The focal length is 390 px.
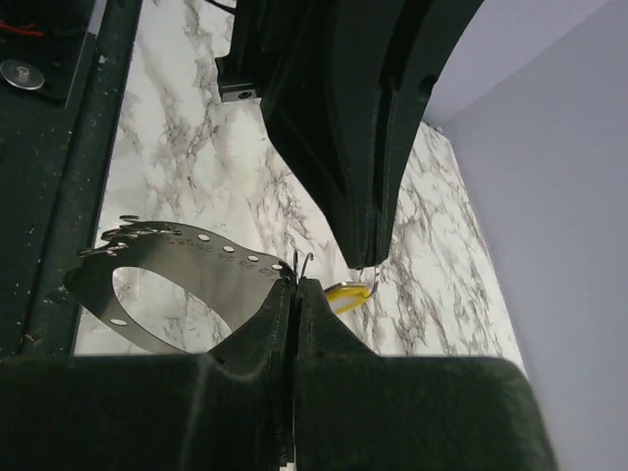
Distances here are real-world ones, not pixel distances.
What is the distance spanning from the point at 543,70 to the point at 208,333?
2.774 ft

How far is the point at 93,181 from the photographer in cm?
33.5

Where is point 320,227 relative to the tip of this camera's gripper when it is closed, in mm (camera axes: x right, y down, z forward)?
(10, -34, 341)

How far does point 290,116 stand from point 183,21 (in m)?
0.442

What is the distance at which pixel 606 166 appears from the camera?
662 mm

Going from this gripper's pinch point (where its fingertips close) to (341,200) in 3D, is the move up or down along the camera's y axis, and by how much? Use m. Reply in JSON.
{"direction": "up", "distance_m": 0.035}

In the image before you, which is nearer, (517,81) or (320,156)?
(320,156)

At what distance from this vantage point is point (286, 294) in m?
0.120

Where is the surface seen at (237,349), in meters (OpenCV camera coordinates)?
(-0.016, 0.023, 0.079)

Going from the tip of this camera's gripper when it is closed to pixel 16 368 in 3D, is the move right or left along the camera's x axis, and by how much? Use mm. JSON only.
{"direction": "left", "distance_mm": 20}

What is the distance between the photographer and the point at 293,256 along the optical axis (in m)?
0.434

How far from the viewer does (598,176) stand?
669 millimetres

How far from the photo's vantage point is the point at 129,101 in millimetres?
387

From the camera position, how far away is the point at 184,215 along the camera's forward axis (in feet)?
1.223

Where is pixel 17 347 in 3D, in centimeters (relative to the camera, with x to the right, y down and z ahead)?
(-19.9, 7.3, 25.2)

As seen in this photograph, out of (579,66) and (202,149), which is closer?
(202,149)

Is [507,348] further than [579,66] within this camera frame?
No

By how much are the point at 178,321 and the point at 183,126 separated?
21.7 centimetres

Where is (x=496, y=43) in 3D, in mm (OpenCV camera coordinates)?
(365, -397, 776)

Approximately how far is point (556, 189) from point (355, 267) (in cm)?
70.8

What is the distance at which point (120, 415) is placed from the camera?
1.18 inches

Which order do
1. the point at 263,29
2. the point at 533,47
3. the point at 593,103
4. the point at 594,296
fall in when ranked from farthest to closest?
the point at 533,47 → the point at 593,103 → the point at 594,296 → the point at 263,29

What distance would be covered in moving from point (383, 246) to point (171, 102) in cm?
35.4

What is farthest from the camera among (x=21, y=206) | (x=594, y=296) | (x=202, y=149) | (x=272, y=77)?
(x=594, y=296)

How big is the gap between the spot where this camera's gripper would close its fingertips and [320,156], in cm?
5.4

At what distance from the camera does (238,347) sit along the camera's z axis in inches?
3.18

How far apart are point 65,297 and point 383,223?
25.2 centimetres
